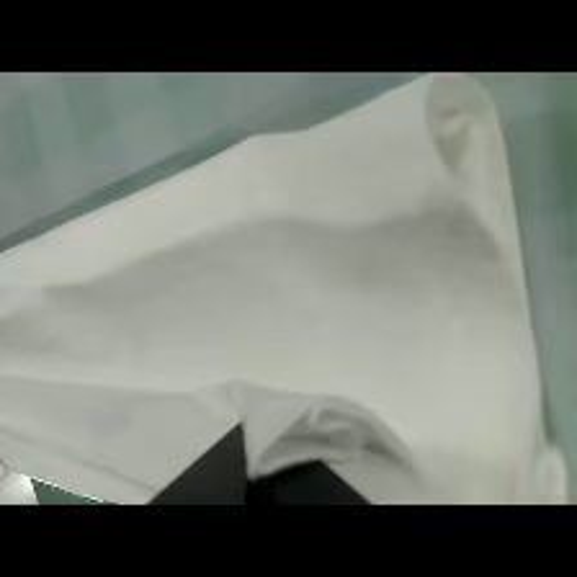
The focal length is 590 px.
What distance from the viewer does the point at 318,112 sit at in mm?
213

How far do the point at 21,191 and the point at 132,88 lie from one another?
0.131m

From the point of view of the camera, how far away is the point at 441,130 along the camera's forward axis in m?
0.185

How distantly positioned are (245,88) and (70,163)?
0.138 metres

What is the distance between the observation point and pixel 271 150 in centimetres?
23.0

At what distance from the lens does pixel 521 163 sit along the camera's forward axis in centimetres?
17.1

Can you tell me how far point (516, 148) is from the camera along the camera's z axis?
0.171 metres

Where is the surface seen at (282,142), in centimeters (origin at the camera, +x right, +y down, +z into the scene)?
(1.2, -6.8, 22.6)

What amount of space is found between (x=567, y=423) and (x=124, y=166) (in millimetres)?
226

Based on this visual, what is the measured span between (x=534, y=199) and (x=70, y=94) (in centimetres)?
24.1

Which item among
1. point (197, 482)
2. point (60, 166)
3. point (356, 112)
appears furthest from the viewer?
point (60, 166)

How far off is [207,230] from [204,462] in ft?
0.400

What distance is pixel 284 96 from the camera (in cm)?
22.1

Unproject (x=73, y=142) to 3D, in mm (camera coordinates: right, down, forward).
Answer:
(-96, -97, 322)

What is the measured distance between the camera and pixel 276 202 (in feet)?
0.753

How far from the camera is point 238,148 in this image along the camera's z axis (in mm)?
240

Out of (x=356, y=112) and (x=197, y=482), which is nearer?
(x=197, y=482)

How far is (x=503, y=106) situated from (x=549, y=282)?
5.3 centimetres

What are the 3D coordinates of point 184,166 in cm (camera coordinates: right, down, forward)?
(-3.0, -7.0, 26.6)

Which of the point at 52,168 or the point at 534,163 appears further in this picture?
the point at 52,168

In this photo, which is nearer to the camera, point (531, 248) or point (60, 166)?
point (531, 248)

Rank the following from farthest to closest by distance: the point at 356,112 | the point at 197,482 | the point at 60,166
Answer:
the point at 60,166, the point at 356,112, the point at 197,482

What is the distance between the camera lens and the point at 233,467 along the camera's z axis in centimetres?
15.0
